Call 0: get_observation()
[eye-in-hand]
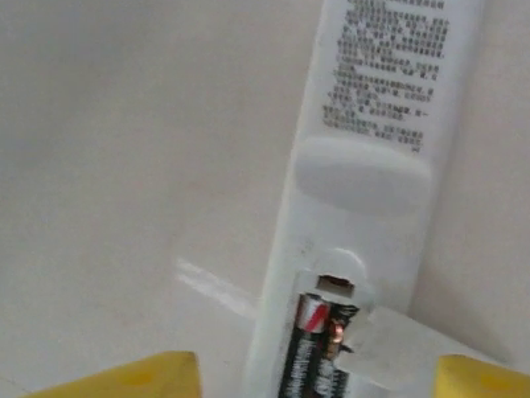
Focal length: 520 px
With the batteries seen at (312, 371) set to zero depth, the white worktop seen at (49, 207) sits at 4.1 cm.
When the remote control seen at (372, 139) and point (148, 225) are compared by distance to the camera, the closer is the remote control seen at (372, 139).
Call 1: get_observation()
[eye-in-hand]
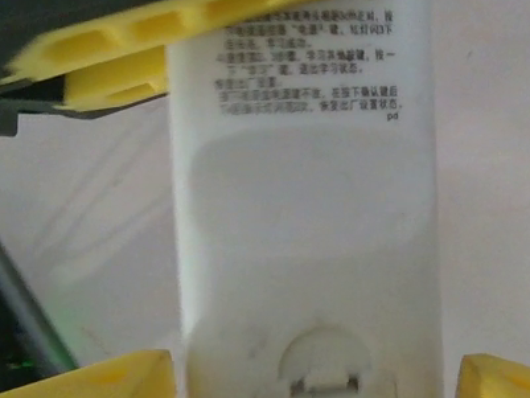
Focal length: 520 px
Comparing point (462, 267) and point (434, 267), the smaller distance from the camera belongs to point (434, 267).
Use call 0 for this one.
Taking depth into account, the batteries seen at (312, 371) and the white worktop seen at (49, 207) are 11.9 cm apart.
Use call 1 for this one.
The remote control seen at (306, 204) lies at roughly 8.1 cm from the camera.
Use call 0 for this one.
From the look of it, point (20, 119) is 20.8 cm from the camera.
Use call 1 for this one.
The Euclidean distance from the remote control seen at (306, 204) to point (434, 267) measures 2.5 cm.
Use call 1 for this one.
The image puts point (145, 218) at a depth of 33.7 cm.
